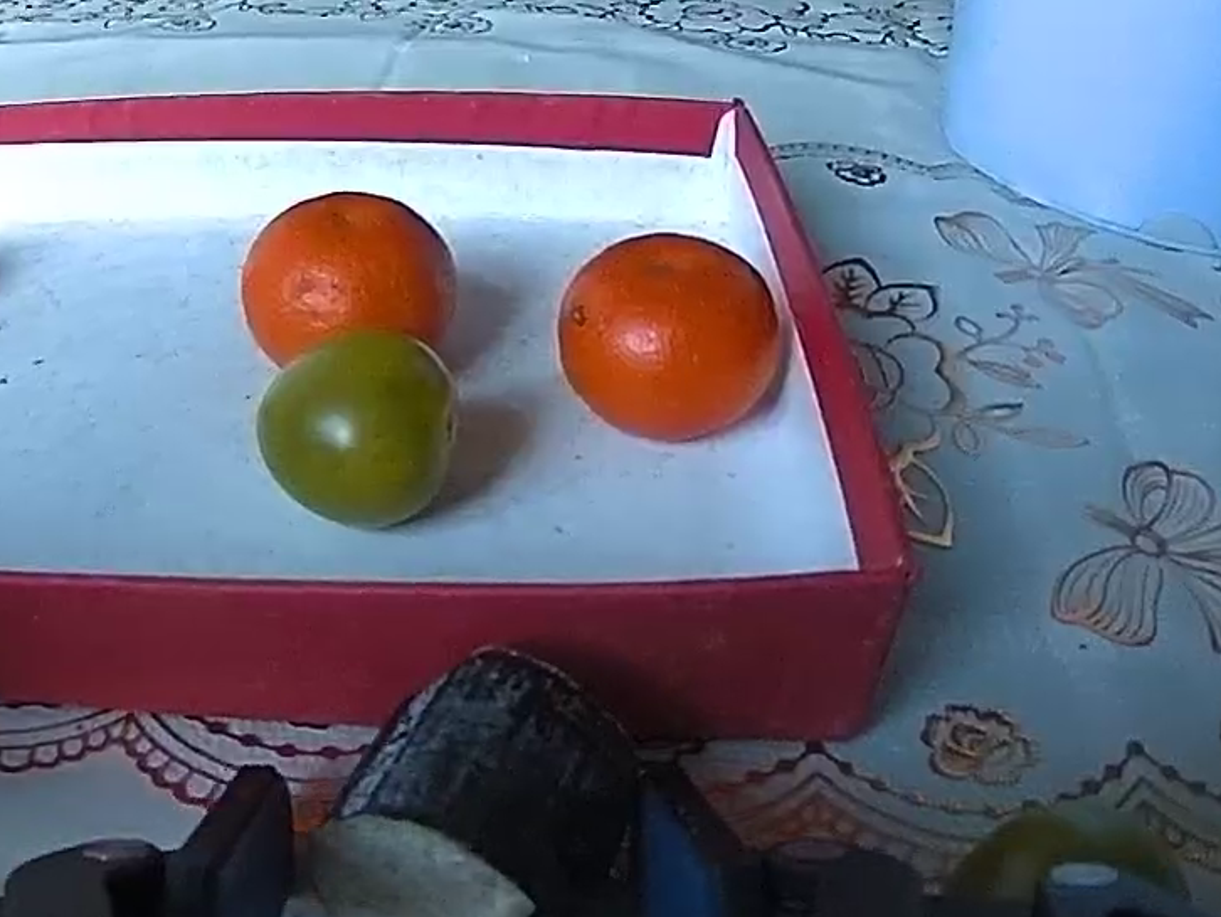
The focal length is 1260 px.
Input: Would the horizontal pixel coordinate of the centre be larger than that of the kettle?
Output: No
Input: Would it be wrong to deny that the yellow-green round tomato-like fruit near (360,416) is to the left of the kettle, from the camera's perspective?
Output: Yes
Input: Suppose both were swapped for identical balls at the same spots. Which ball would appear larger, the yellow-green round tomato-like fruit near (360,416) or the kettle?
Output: The yellow-green round tomato-like fruit
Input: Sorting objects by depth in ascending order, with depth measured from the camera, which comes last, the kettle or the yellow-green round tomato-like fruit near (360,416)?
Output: The kettle
